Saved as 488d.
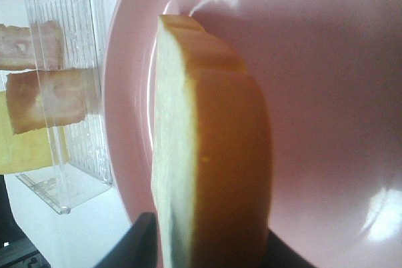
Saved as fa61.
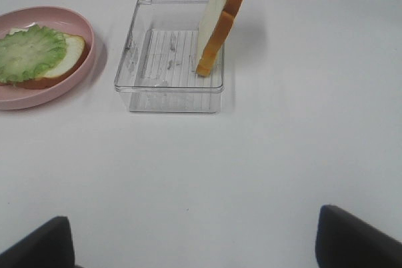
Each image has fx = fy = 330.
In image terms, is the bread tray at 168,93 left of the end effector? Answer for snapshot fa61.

yes

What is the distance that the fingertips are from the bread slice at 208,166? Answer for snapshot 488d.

54 mm

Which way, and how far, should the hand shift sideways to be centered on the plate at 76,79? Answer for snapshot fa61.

left 142 mm

